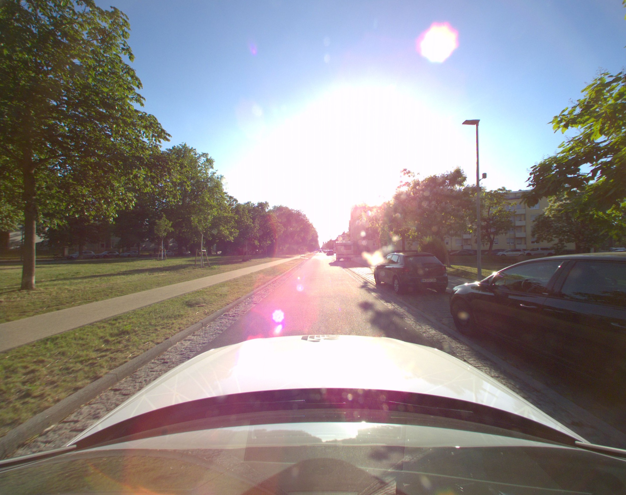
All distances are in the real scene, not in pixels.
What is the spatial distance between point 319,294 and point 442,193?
32.1 ft

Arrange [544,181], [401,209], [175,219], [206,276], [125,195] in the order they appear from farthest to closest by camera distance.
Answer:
[175,219] → [401,209] → [206,276] → [125,195] → [544,181]

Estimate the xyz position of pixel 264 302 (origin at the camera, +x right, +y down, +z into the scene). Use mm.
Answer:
(-1566, 1633, 6903)

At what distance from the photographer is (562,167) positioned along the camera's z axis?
22.3 feet

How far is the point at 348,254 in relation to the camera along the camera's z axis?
31812mm

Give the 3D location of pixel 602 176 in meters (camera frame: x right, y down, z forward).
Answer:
(6.67, -1.60, 5.48)

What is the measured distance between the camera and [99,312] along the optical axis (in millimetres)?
5183

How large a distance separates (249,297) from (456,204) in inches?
473

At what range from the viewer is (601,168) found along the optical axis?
616cm

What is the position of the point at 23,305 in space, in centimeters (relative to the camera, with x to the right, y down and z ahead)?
(-711, 141, 566)

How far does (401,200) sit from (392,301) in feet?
31.5

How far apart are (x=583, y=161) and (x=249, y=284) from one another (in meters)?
11.7

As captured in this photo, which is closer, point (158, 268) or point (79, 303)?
point (79, 303)

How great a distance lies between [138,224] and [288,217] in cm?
3225

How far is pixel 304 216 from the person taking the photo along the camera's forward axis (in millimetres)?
65320

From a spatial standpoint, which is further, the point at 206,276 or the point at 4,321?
the point at 206,276

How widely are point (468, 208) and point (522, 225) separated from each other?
58.9 meters

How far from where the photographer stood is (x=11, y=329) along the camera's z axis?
4.16 meters

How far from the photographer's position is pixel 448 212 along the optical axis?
12.4m

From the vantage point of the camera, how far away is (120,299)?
267 inches

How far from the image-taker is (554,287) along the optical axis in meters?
2.66

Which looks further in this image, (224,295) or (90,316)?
(224,295)

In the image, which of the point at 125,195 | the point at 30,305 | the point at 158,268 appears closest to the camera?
the point at 30,305
